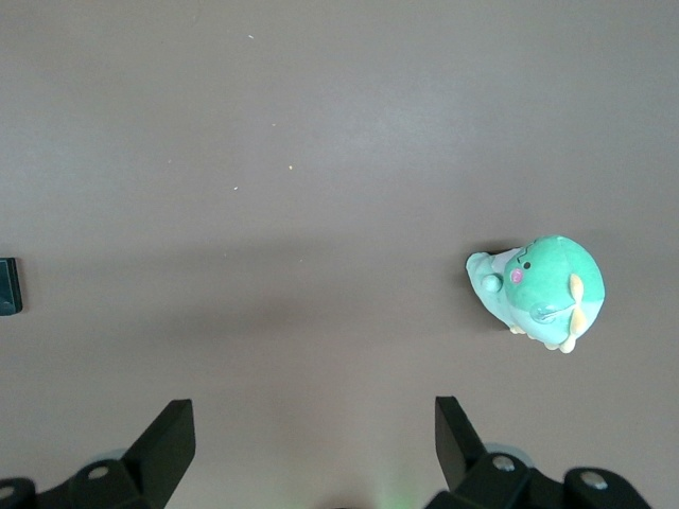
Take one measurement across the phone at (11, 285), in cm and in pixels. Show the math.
True span ≈ 8.5 cm
Endpoints: (11, 258), (11, 315)
Apparent span = 315 − 258 = 57 px
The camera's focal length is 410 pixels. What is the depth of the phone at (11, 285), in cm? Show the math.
Depth = focal length × true span / apparent span = 410 × 8.5 / 57 = 61.1 cm
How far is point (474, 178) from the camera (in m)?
0.589
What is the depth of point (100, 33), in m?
0.542
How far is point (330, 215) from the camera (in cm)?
59.5
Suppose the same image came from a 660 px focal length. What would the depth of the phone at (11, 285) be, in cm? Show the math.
Depth = focal length × true span / apparent span = 660 × 8.5 / 57 = 98.4 cm
